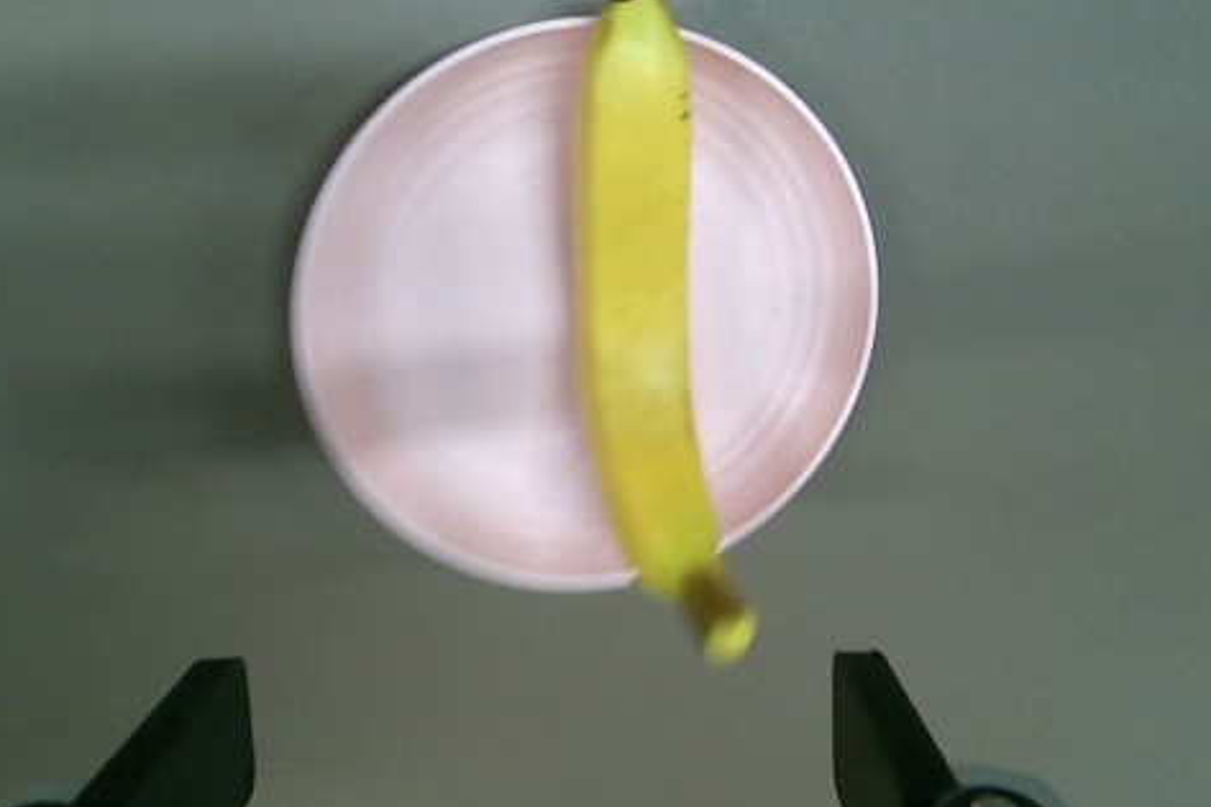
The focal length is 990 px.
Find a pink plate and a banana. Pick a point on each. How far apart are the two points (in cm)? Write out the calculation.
Pink plate: at (433, 301), depth ≈ 33.5 cm
Banana: at (633, 211), depth ≈ 32.7 cm
Gap in the image plane ≈ 7.3 cm
Depth gap = 33.5 - 32.7 = 0.8 cm
Total distance = sqrt(gap in the image plane^2 + depth gap^2) = sqrt(7.3^2 + 0.8^2) = 7.3 cm
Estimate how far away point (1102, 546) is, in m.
0.420
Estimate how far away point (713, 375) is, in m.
0.358
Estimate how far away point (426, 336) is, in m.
0.337
